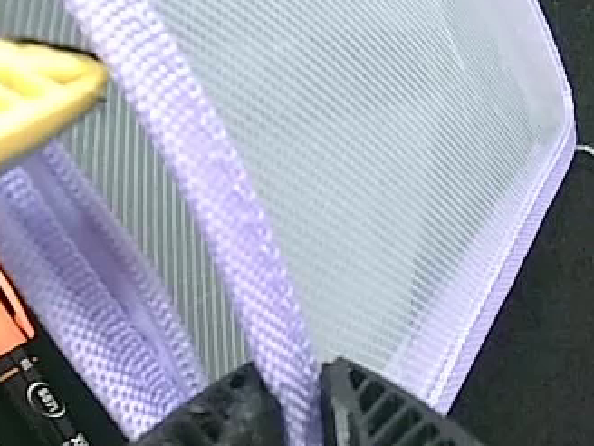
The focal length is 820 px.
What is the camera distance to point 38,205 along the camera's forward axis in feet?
0.423

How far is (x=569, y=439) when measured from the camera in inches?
10.30

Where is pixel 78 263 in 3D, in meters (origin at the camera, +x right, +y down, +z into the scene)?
(-0.034, 0.007, 0.132)

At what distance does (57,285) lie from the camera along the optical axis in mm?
129

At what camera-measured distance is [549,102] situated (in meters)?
0.281

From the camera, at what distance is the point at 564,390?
26.5cm

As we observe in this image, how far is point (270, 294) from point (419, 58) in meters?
0.127

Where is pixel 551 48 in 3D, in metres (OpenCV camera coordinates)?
(0.089, -0.061, 0.286)

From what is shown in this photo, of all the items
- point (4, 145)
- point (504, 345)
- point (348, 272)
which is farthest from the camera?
point (504, 345)

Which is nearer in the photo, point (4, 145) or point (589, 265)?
point (4, 145)

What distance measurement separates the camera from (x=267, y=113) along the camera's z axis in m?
0.181

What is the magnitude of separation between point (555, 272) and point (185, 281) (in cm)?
16.3

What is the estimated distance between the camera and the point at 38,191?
0.129 metres

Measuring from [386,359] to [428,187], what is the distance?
0.051 metres

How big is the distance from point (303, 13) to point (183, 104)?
0.306 ft

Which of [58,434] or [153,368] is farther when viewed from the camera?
[58,434]

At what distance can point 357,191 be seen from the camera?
0.199 m

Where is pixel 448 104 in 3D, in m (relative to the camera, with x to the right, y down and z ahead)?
(0.043, -0.034, 0.234)

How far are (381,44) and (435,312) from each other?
71 millimetres

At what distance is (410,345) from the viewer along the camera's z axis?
0.205 metres

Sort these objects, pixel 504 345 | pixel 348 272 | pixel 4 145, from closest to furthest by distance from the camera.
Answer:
pixel 4 145
pixel 348 272
pixel 504 345

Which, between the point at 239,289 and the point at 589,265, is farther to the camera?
the point at 589,265

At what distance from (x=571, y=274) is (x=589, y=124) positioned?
5.5 cm
